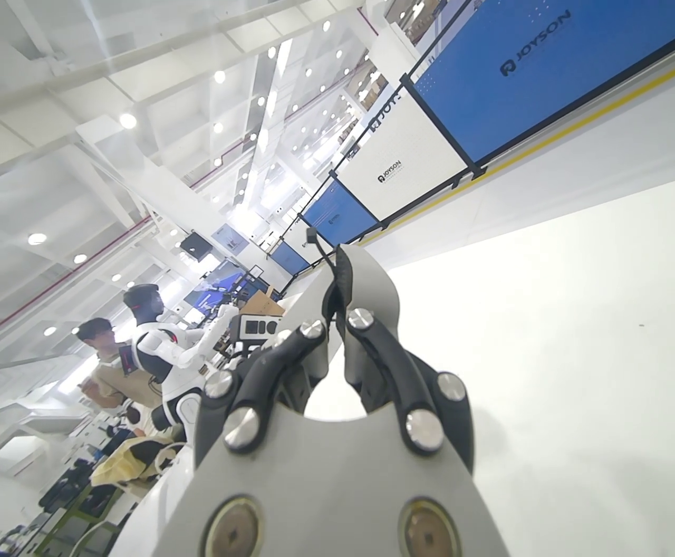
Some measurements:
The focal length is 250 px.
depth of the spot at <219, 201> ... 712 centimetres.
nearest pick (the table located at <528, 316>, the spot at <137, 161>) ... The table located at <528, 316>.
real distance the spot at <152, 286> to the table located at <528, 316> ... 199 centimetres.
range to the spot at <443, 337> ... 43 centimetres.
